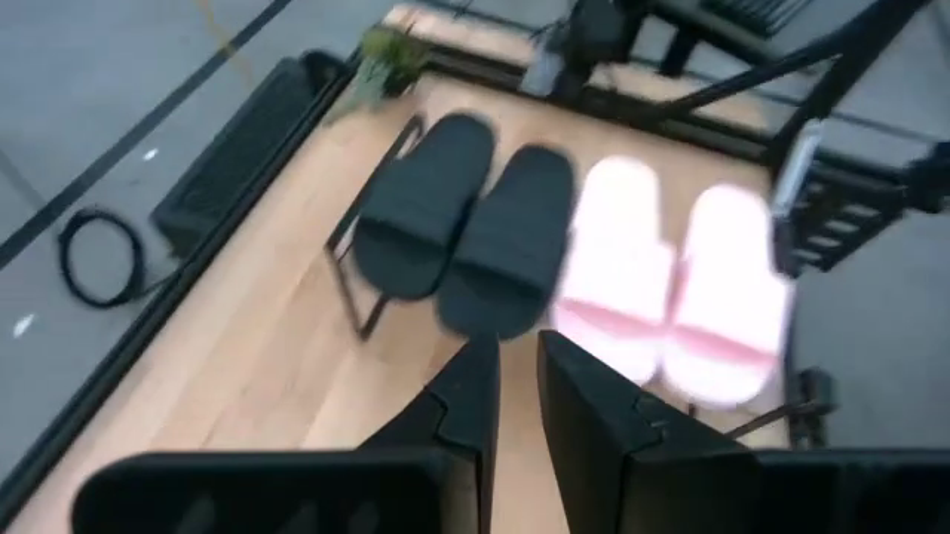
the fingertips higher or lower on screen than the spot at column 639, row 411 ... Higher.
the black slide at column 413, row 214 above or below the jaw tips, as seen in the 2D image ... Above.
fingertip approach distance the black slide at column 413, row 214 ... 312 millimeters.
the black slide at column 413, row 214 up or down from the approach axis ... Down.
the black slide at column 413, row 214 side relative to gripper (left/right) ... Left.
